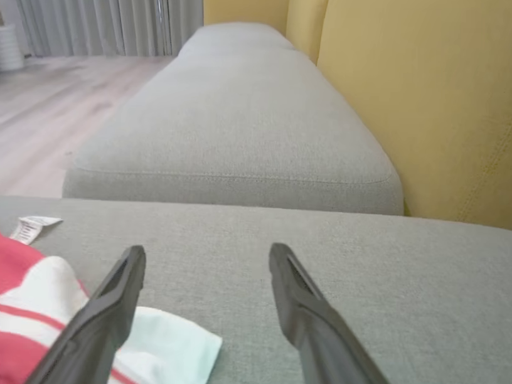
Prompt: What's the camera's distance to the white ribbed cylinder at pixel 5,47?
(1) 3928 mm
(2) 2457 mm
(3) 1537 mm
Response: 2

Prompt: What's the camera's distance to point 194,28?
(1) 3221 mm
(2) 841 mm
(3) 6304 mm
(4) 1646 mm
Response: 1

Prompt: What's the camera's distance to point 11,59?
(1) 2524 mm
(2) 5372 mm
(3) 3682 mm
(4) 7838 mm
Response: 1

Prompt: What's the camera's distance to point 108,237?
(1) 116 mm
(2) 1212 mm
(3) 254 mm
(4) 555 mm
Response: 3

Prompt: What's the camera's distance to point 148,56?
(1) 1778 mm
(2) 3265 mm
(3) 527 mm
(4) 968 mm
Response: 2

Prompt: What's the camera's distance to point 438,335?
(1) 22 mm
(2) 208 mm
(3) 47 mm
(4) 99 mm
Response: 2

